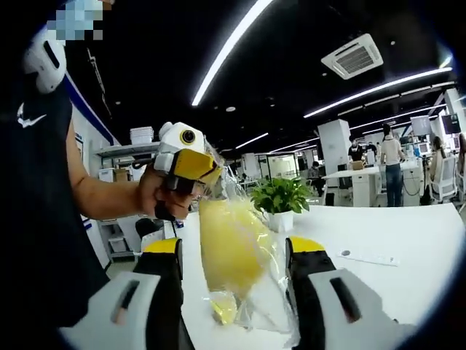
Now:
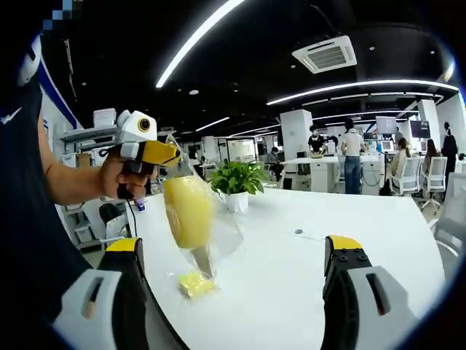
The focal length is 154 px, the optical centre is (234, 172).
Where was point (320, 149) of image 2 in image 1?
[360, 159]
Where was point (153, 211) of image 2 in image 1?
[191, 229]
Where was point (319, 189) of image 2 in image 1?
[362, 203]
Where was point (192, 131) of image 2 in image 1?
[232, 149]
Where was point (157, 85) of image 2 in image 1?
[193, 103]
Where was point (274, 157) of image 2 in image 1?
[315, 171]
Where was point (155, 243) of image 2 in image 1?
[191, 263]
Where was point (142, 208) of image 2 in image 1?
[181, 225]
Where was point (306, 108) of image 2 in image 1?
[342, 117]
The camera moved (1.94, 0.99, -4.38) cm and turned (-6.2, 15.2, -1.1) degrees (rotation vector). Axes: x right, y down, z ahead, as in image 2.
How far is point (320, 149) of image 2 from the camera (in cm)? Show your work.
Match in image 1: (360, 159)
Lens distortion: too large to triangulate
Depth by eye ≈ 372.9 cm
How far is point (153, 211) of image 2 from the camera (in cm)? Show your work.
Match in image 1: (191, 229)
Lens distortion: too large to triangulate
Depth by eye ≈ 110.7 cm
